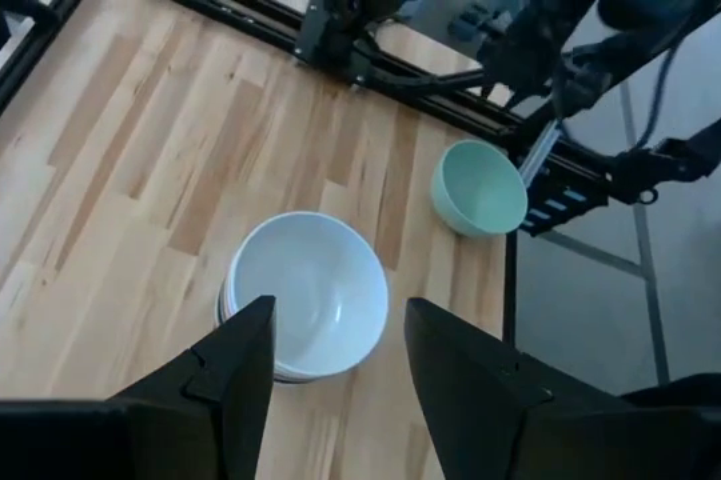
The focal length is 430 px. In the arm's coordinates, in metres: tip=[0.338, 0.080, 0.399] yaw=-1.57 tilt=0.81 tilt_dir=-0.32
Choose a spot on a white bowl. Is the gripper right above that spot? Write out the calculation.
White bowl: at (307, 262)
Where the gripper would land: (203, 405)
Offset right in the image ≈ 0.080 m
Offset up in the image ≈ 0.132 m
Image right, in the arm's axes = (cos(yaw), sin(yaw)) = (cos(-1.57), sin(-1.57)) = (0.001, -1.000)
Image up, in the arm's axes = (-sin(yaw), cos(yaw)) = (1.000, 0.001)
Move = offset right × image right + offset up × image up = 0.080 × (0.001, -1.000) + 0.132 × (1.000, 0.001) = (0.132, -0.080) m
Target = tip + move = (0.338, 0.080) + (0.132, -0.080) = (0.470, 0.000) m
Distance to move = √(0.132² + (-0.080)²) = 0.154 m
Lined up (within 0.02 m)? 0.154 ≥ 0.02, so no
